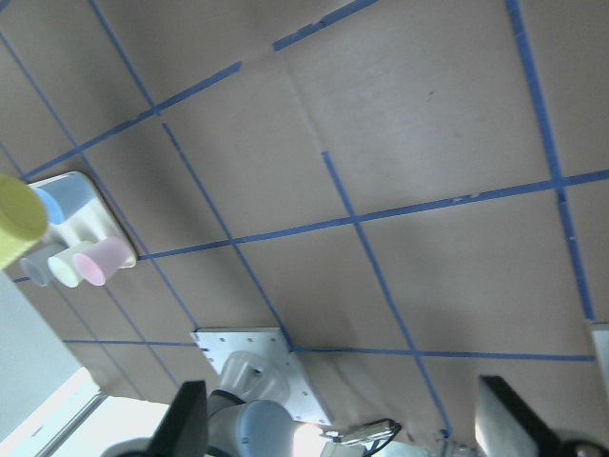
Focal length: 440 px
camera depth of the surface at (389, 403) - 78.7 cm
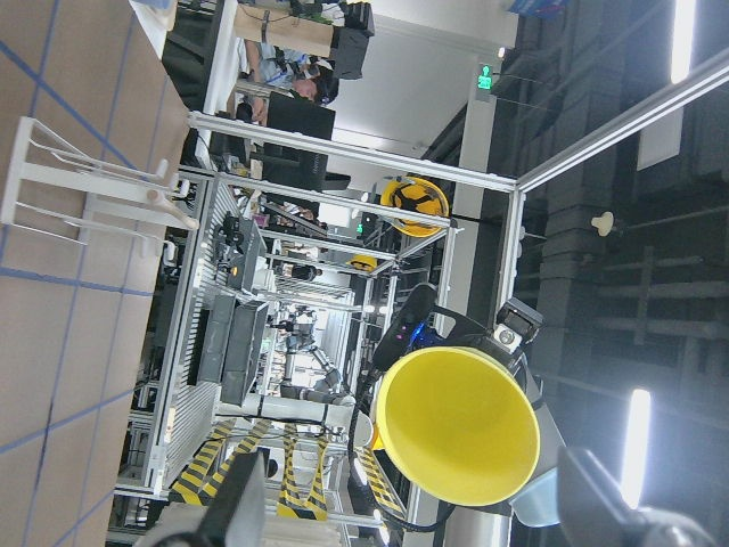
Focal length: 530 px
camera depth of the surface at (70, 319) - 87.4 cm
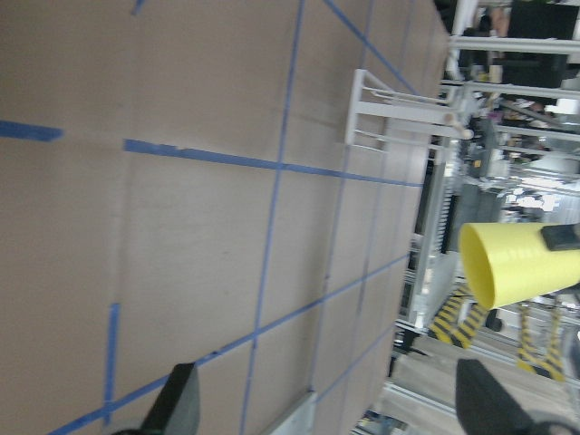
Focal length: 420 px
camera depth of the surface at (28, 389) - 31.5 cm
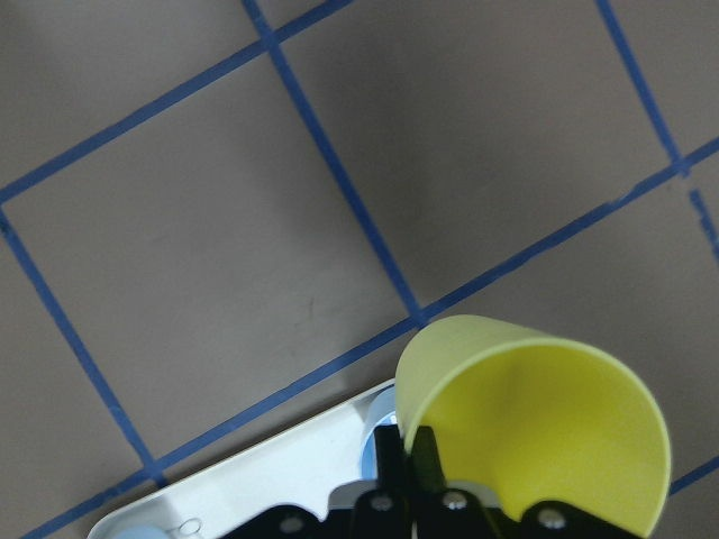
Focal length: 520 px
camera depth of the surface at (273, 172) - 40.0 cm
